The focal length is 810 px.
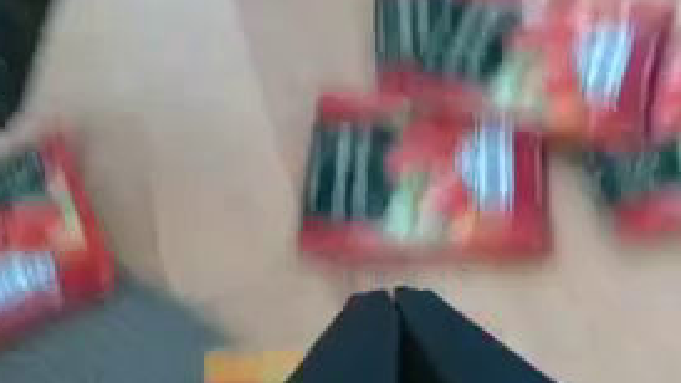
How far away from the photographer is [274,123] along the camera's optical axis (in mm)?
286

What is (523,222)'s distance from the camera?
23.8cm

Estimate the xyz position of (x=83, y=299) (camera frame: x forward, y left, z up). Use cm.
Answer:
(24.9, 8.1, -3.4)

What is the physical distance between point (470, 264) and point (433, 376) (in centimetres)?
15.9

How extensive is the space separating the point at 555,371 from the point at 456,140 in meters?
0.080

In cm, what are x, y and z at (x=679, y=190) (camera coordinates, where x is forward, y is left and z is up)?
(23.5, -9.8, 0.0)

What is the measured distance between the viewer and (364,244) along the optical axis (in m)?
0.246

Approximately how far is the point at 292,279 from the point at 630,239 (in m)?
0.099

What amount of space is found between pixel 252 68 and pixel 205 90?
0.065 ft

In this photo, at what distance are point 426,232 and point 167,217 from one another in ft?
0.286

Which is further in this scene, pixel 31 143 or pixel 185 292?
pixel 31 143

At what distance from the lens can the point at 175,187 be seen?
27.6cm

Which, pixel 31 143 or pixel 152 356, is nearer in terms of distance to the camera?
pixel 152 356

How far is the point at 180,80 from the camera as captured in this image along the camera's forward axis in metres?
0.308

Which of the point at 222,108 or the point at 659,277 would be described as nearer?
the point at 659,277

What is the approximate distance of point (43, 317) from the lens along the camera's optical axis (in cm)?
24.9

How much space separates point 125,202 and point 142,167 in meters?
0.015

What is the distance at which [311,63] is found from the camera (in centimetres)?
30.0

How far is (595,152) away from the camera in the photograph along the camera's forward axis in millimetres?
247

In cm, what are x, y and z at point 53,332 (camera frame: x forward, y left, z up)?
(24.9, 9.0, -4.4)

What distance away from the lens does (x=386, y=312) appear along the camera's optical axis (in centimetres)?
9.7
